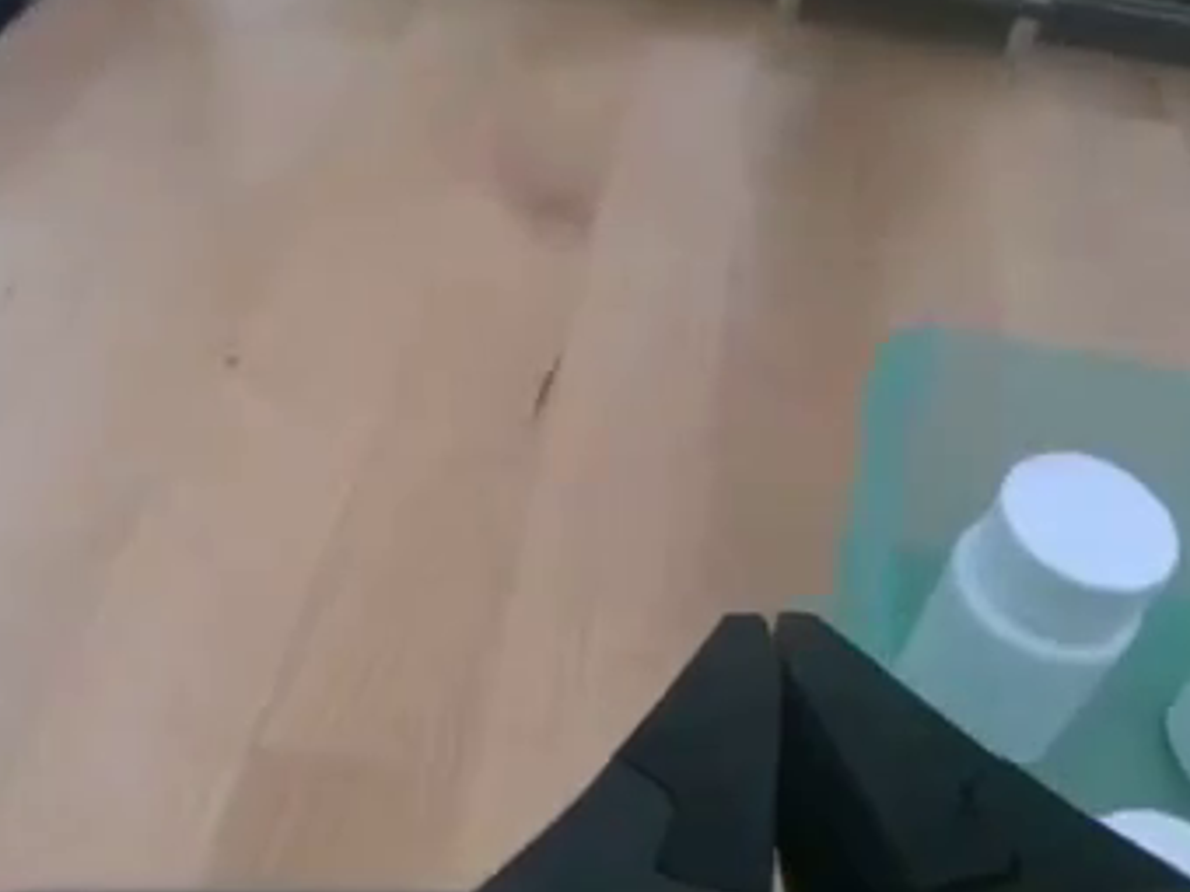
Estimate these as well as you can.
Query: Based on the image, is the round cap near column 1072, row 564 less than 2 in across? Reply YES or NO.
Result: YES
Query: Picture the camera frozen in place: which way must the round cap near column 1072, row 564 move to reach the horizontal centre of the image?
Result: left
